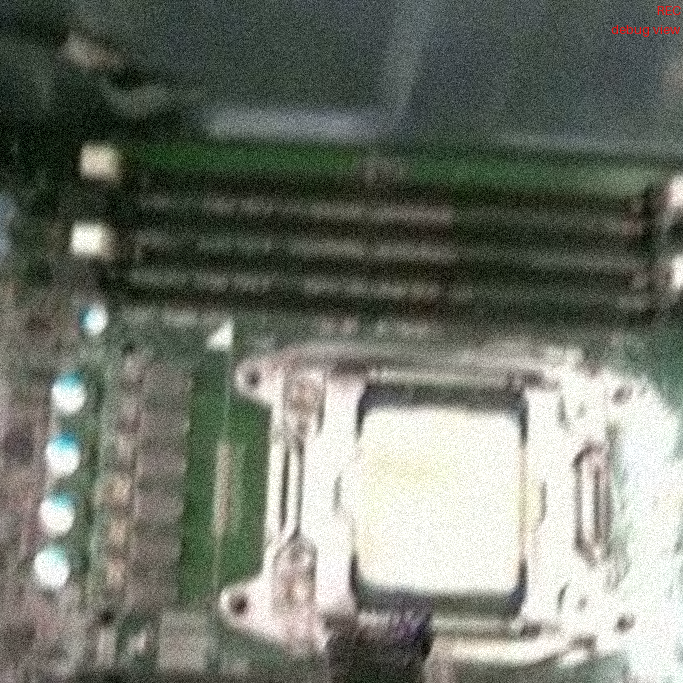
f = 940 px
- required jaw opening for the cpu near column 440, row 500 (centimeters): 4.6
